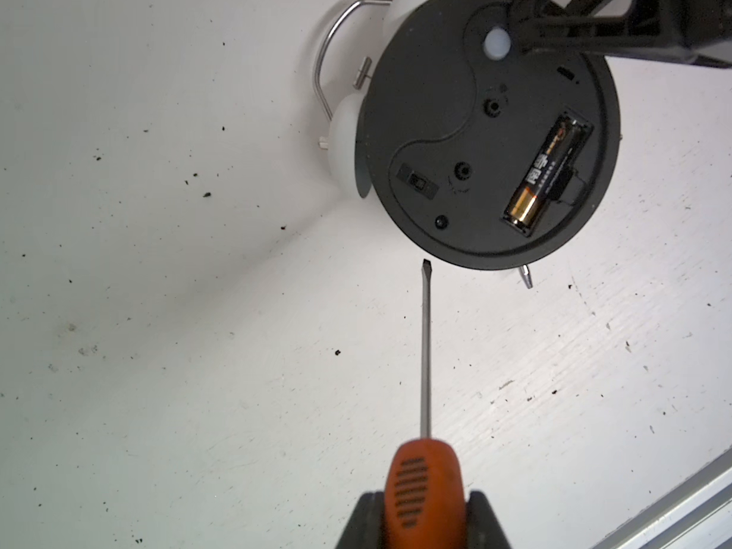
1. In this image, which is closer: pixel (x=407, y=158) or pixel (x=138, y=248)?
pixel (x=407, y=158)
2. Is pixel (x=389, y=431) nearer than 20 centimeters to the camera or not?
no
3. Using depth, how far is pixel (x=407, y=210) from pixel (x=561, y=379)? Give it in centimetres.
14.3 centimeters
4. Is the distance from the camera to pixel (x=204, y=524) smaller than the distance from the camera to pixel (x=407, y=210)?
no
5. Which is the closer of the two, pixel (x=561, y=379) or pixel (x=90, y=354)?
pixel (x=561, y=379)
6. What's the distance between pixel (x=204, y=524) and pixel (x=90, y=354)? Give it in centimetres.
12.4 centimeters
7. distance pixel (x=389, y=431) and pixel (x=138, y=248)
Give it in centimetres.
18.5 centimeters
